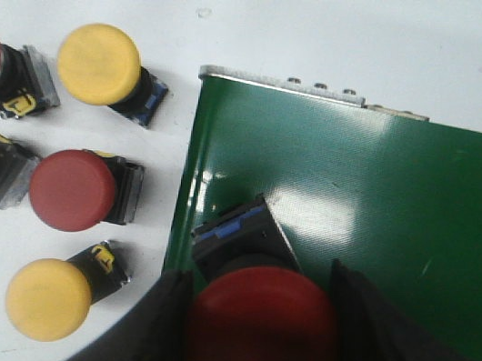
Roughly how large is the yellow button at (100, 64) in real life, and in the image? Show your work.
Real span ≈ 3.7 cm
Endpoints: (57, 64), (139, 64)
Span in the image = 139 - 57 = 82 px
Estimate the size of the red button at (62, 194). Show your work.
Real span ≈ 3.8 cm
Endpoints: (34, 209), (109, 171)
Span in the image = √((109 - 34)² + (209 - 171)²) = 84 px
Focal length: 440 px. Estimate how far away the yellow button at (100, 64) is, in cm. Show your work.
Distance = focal length · real span / span in the image = 440 · 3.7 / 82 = 19.9 cm
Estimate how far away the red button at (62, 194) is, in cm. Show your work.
Distance = focal length · real span / span in the image = 440 · 3.8 / 84 = 19.9 cm
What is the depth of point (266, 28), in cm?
28.3
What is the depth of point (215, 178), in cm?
21.2
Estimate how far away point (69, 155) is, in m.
0.205
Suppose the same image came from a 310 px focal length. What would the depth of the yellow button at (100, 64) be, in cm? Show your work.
Distance = focal length · real span / span in the image = 310 · 3.7 / 82 = 14.0 cm
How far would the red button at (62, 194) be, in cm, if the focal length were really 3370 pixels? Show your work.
Distance = focal length · real span / span in the image = 3370 · 3.8 / 84 = 152.5 cm
